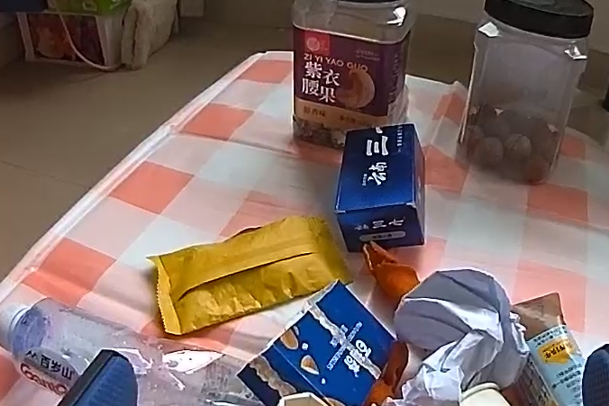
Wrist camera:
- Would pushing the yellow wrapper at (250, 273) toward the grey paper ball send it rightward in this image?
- yes
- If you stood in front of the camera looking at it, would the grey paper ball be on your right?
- no
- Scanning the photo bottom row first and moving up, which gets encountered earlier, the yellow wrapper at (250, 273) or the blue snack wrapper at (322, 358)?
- the blue snack wrapper
